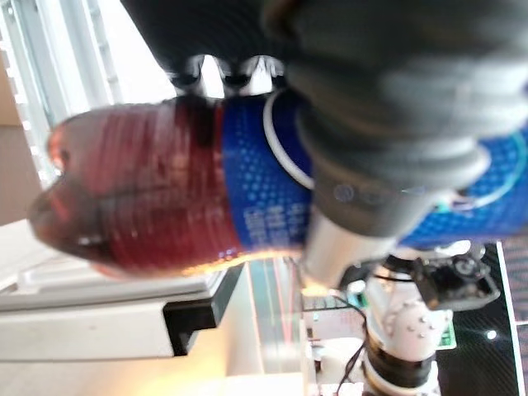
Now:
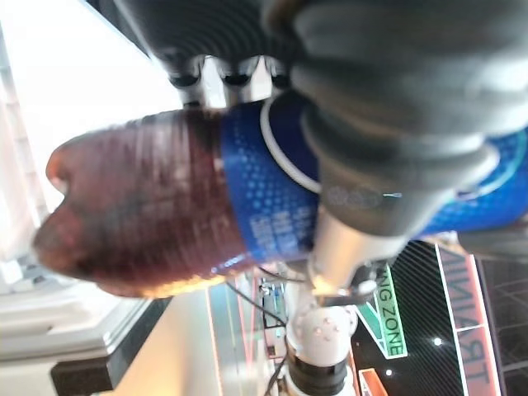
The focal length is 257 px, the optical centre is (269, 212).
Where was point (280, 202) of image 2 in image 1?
moved
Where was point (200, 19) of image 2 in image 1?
on the gripper
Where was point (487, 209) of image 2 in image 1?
moved
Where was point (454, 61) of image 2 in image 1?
on the gripper
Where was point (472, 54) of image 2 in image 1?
on the gripper
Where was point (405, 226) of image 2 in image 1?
on the gripper
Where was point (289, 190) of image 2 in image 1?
moved
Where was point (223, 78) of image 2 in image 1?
on the gripper
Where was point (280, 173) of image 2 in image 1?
moved
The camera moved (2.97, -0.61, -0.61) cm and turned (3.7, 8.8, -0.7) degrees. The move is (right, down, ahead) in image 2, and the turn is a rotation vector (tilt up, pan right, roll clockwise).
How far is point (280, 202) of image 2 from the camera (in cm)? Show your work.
Same point in image 1: it moved, so can't triangulate
Estimated depth ≈ 8.0 cm
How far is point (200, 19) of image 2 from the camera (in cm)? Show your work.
Same point in image 1: it moves with the camera, so can't triangulate
Estimated depth ≈ 6.2 cm
